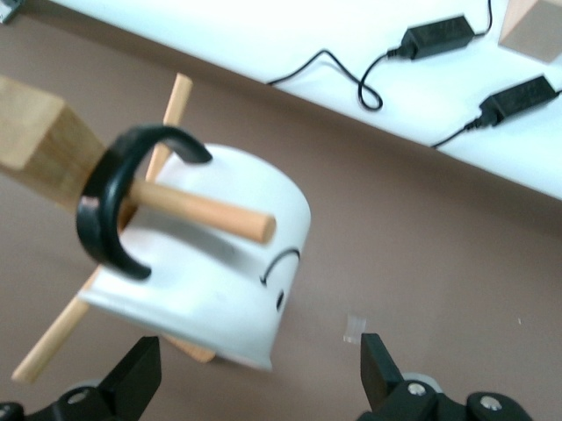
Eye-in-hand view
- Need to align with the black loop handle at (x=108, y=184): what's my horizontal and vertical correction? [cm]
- 4.6 cm to the left, then 7.6 cm up
